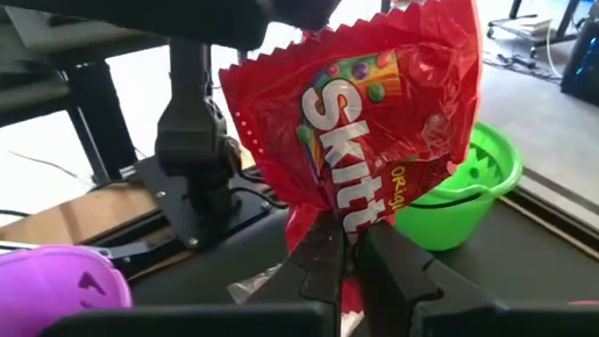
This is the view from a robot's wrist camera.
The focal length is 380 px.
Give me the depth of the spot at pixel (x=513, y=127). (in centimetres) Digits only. 228.9
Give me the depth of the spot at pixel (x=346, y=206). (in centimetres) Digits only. 9.2
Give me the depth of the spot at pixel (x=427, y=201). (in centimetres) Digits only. 39.5
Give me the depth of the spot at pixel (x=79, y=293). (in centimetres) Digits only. 36.6
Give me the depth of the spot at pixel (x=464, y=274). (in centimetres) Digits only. 45.8
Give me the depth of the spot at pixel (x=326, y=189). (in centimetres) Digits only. 9.4
